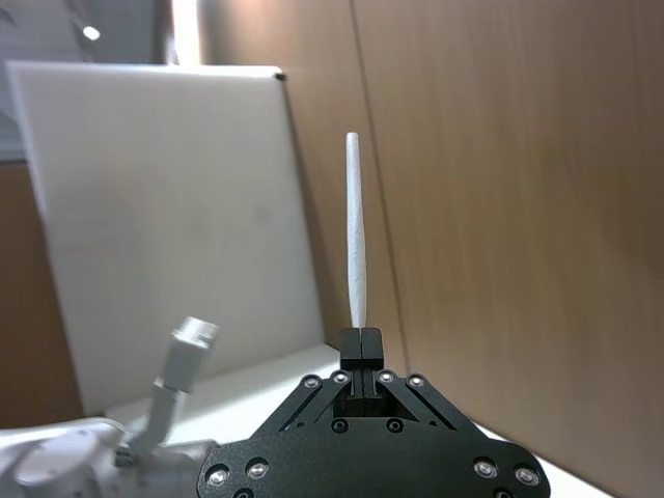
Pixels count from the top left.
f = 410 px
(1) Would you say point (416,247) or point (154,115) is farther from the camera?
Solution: point (154,115)
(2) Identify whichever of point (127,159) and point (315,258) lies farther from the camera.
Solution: point (315,258)
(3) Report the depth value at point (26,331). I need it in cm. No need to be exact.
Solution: 70
